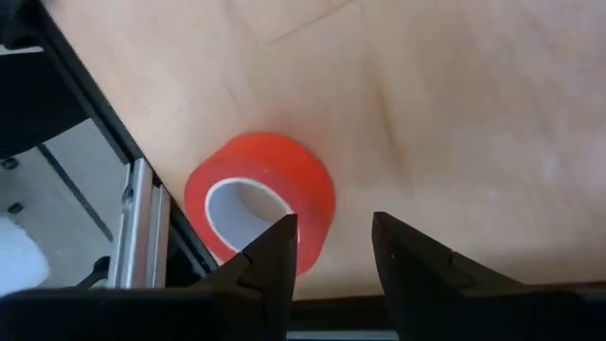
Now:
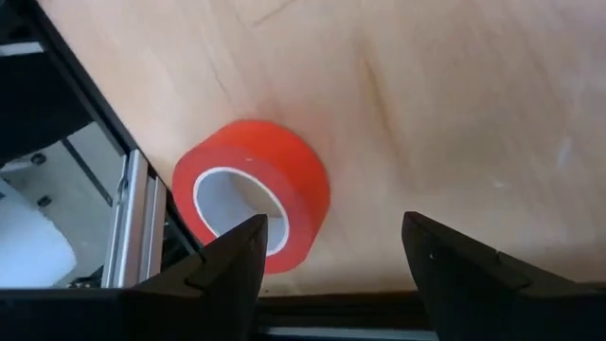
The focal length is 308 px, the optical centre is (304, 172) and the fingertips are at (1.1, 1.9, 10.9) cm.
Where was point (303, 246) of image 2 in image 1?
[314, 251]
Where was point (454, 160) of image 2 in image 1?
[452, 171]
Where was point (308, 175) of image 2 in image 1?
[317, 185]
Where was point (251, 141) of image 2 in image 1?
[263, 153]
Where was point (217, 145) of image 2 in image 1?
[230, 156]
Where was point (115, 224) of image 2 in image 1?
[120, 232]
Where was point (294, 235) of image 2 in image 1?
[305, 241]
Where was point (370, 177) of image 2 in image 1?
[374, 186]
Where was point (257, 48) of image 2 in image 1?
[270, 67]
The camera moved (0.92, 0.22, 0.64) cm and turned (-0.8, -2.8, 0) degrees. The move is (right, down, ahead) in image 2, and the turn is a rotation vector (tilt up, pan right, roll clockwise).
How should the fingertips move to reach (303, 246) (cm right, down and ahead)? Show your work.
In image 1: (314, 251)
Lens distortion: small
Corrected for the turn = (314, 251) rotated by (0.8, 2.8, 0) degrees = (329, 247)
Shift in x = 329 − 303 = 26 px
Pixels from centre = 329 − 304 = 25 px
Depth = (focal length × move right − pixels from centre × move ahead) ÷ shift = (308 × 0.92 − 25 × 0.64) ÷ 26 = (283.36 − 16) ÷ 26 = 267.36 ÷ 26 = 10.3 cm
Right of the camera = (x − centre x) × depth ÷ focal length = (303 − 304) × 10.3 ÷ 308 = 0.0 cm
Down from the camera = (y − centre y) × depth ÷ focal length = (246 − 172) × 10.3 ÷ 308 = 2.5 cm
From the fingertips = (right, down, depth) − fingertips = (0.0, 2.5, 10.3) − (1.1, 1.9, 10.9) = (-1.1, 0.6, -0.6) cm
Would the fingertips close on that exact spot? yes
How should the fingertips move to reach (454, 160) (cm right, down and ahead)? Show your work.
In image 1: (452, 171)
Lens distortion: small
Corrected for the turn = (452, 171) rotated by (0.8, 2.8, 0) degrees = (471, 167)
Shift in x = 471 − 454 = 17 px
Pixels from centre = 471 − 304 = 167 px
Depth = (focal length × move right − pixels from centre × move ahead) ÷ shift = (308 × 0.92 − 167 × 0.64) ÷ 17 = (283.36 − 106.88) ÷ 17 = 176.48 ÷ 17 = 10.4 cm
Right of the camera = (x − centre x) × depth ÷ focal length = (454 − 304) × 10.4 ÷ 308 = 5.1 cm
Down from the camera = (y − centre y) × depth ÷ focal length = (160 − 172) × 10.4 ÷ 308 = -0.4 cm
From the fingertips = (right, down, depth) − fingertips = (5.1, -0.4, 10.4) − (1.1, 1.9, 10.9) = (4.0, -2.3, -0.5) cm
Would the fingertips close on that exact spot? no
